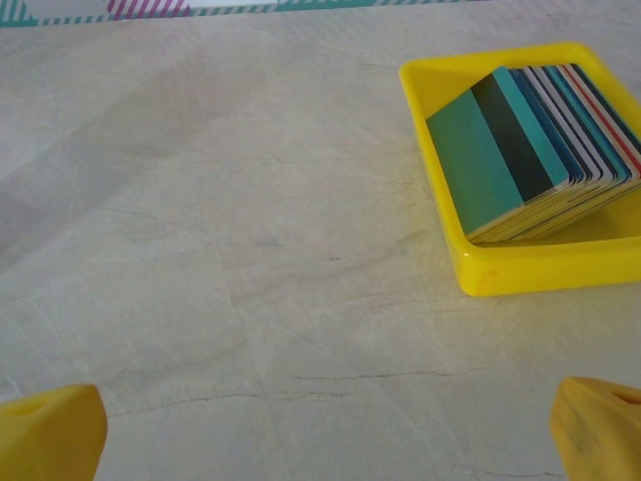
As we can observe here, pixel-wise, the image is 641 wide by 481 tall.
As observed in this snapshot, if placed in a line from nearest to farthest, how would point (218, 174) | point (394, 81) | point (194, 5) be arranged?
point (218, 174) < point (394, 81) < point (194, 5)

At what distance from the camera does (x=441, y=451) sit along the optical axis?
0.153 metres

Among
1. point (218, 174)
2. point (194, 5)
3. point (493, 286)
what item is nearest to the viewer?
point (493, 286)

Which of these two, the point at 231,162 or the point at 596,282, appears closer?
the point at 596,282

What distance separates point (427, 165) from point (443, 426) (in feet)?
0.332

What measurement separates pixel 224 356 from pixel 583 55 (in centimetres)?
22.8

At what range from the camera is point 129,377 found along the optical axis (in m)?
0.181

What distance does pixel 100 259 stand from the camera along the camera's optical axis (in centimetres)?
22.3

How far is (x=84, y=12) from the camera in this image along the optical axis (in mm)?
449

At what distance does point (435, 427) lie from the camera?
15.8cm

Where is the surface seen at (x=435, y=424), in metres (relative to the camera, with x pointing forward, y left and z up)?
(0.159, -0.041, -0.065)

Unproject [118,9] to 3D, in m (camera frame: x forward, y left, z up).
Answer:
(0.443, 0.202, 0.230)

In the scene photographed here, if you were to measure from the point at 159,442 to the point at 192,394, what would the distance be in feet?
0.065

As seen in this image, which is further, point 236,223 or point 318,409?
point 236,223

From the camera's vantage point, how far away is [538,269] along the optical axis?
17.1 cm

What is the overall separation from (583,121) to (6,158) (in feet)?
1.084

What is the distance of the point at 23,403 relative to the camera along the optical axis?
3.25 inches

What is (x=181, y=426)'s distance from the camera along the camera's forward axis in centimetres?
16.6

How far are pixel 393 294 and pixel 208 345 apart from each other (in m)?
0.081

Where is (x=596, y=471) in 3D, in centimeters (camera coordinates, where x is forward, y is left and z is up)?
(8.0, -5.0, -4.2)

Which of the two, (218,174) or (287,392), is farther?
(218,174)

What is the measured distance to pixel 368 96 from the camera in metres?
0.292

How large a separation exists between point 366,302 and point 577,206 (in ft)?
0.317
